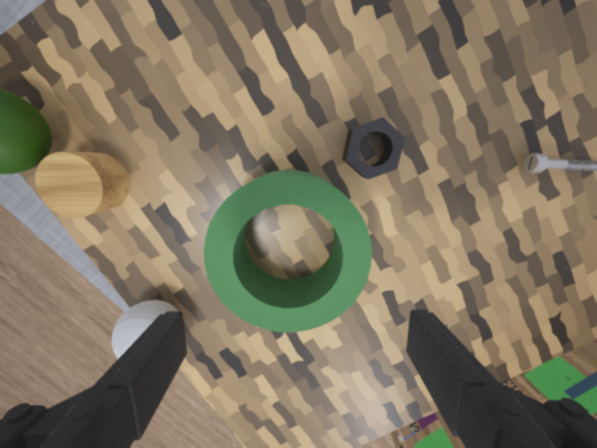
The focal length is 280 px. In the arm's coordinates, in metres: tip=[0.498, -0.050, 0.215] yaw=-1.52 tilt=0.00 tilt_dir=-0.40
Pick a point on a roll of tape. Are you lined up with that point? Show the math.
Roll of tape: pixel (279, 294)
Going straight down, the gripper lands at: (296, 239)
Offset right in the picture ≈ -0.014 m
Offset up in the picture ≈ -0.036 m
Picture right, in the arm's axes = (cos(yaw), sin(yaw)) = (cos(-1.52), sin(-1.52)) = (0.051, -0.999)
Picture up, in the arm's axes = (-sin(yaw), cos(yaw)) = (0.999, 0.051)
Move = offset right × picture right + offset up × picture up = -0.014 × (0.051, -0.999) + (-0.036) × (0.999, 0.051) = (-0.037, 0.012) m
Goal = tip + move = (0.498, -0.050) + (-0.037, 0.012) = (0.461, -0.038) m
Length of the move = √((-0.037)² + 0.012²) = 0.039 m
Lined up (within 0.02 m)? 0.039 ≥ 0.02, so no
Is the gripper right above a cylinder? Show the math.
Cylinder: pixel (81, 183)
Going straight down, the gripper lands at: (296, 239)
Offset right in the picture ≈ -0.149 m
Offset up in the picture ≈ 0.052 m
Picture right, in the arm's axes = (cos(yaw), sin(yaw)) = (cos(-1.52), sin(-1.52)) = (0.051, -0.999)
Picture up, in the arm's axes = (-sin(yaw), cos(yaw)) = (0.999, 0.051)
Move = offset right × picture right + offset up × picture up = -0.149 × (0.051, -0.999) + 0.052 × (0.999, 0.051) = (0.044, 0.152) m
Goal = tip + move = (0.498, -0.050) + (0.044, 0.152) = (0.542, 0.102) m
Length of the move = √(0.044² + 0.152²) = 0.158 m
Lined up (within 0.02 m)? 0.158 ≥ 0.02, so no
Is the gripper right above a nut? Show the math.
Nut: pixel (389, 151)
Going straight down, the gripper lands at: (296, 239)
Offset right in the picture ≈ 0.070 m
Offset up in the picture ≈ 0.072 m
Picture right, in the arm's axes = (cos(yaw), sin(yaw)) = (cos(-1.52), sin(-1.52)) = (0.051, -0.999)
Picture up, in the arm's axes = (-sin(yaw), cos(yaw)) = (0.999, 0.051)
Move = offset right × picture right + offset up × picture up = 0.070 × (0.051, -0.999) + 0.072 × (0.999, 0.051) = (0.075, -0.066) m
Goal = tip + move = (0.498, -0.050) + (0.075, -0.066) = (0.573, -0.116) m
Length of the move = √(0.075² + (-0.066)²) = 0.100 m
Lined up (within 0.02 m)? 0.100 ≥ 0.02, so no
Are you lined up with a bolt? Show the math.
Bolt: pixel (542, 162)
Going straight down, the gripper lands at: (296, 239)
Offset right in the picture ≈ 0.186 m
Offset up in the picture ≈ 0.063 m
Picture right, in the arm's axes = (cos(yaw), sin(yaw)) = (cos(-1.52), sin(-1.52)) = (0.051, -0.999)
Picture up, in the arm's axes = (-sin(yaw), cos(yaw)) = (0.999, 0.051)
Move = offset right × picture right + offset up × picture up = 0.186 × (0.051, -0.999) + 0.063 × (0.999, 0.051) = (0.072, -0.183) m
Goal = tip + move = (0.498, -0.050) + (0.072, -0.183) = (0.570, -0.233) m
Length of the move = √(0.072² + (-0.183)²) = 0.197 m
Lined up (within 0.02 m)? 0.197 ≥ 0.02, so no
